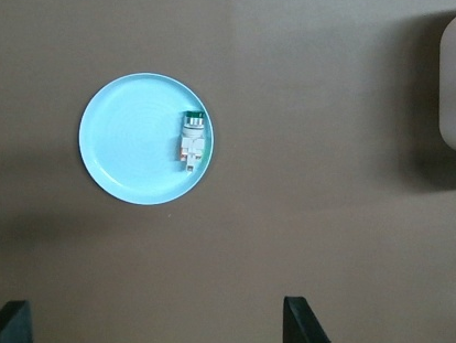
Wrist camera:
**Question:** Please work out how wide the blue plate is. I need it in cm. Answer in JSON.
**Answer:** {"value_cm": 18.4}

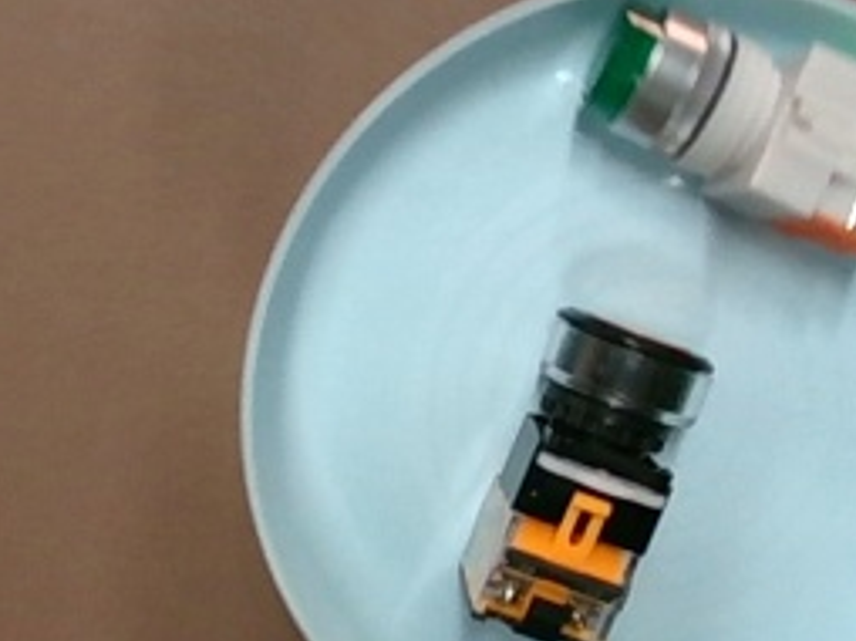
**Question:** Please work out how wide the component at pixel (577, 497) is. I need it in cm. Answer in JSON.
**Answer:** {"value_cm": 3.2}

